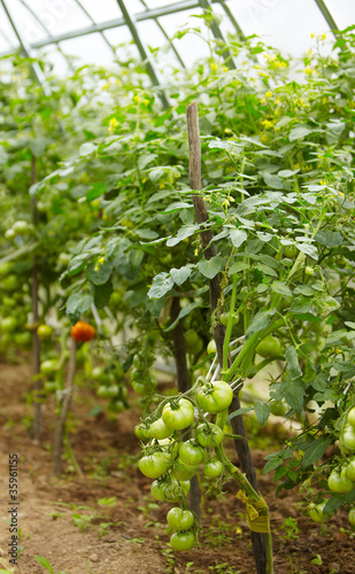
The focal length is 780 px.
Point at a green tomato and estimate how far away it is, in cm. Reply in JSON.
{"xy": [169, 489], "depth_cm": 135.6}
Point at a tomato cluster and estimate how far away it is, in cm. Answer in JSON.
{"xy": [184, 452], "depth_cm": 131.2}
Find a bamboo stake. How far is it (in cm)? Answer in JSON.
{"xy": [36, 317], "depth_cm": 257.1}
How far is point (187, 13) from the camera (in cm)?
252.7
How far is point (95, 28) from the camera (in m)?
2.868
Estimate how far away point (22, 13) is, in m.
3.140
